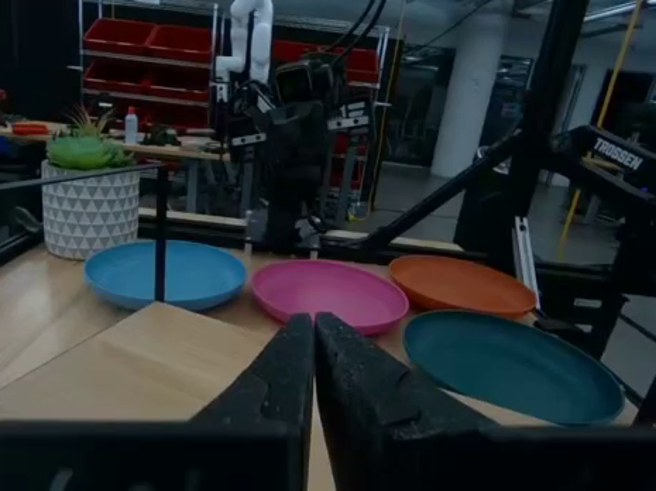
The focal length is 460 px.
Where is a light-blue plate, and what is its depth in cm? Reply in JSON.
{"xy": [205, 273], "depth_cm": 61.8}
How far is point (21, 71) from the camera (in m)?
3.341
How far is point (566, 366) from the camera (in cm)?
49.8
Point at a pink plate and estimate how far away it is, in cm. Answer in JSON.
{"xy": [298, 287], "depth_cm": 64.6}
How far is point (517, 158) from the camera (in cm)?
72.4
